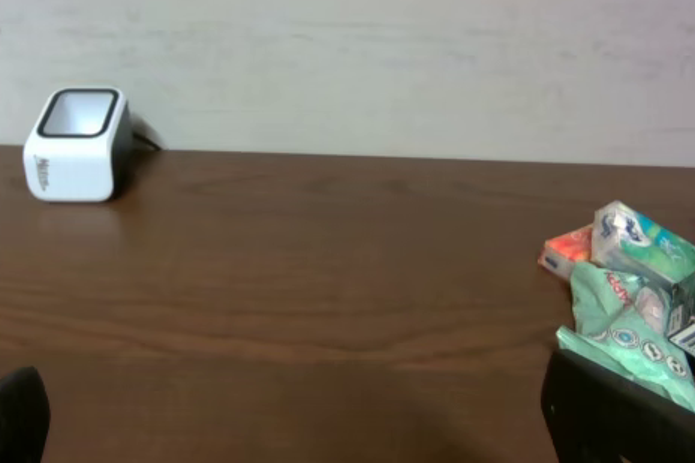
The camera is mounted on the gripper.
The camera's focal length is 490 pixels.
How far sideways must you move the gripper to be aligned with the teal packet @ (620,304), in millimeters? Number only. Use signs: + is right.
217

Is the target, the white barcode scanner, left or right of where the fingers are?
left

Work out how far the white barcode scanner is from the camera's viewpoint. Answer in millimeters. Number only.
468

How far ahead of the fingertips is the teal packet @ (620,304), measured along the gripper's pointing direction, in millimeters? Number only.
194

